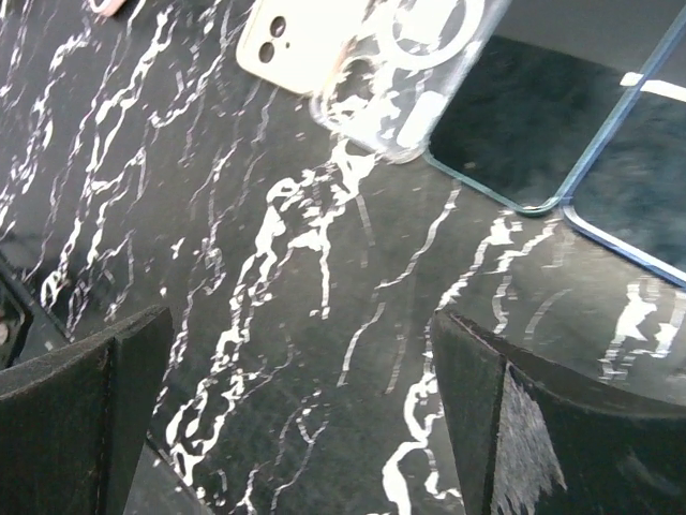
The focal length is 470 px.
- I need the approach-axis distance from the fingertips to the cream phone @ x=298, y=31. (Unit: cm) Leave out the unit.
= 21.8
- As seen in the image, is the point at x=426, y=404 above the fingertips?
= no
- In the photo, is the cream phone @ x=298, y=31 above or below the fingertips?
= above
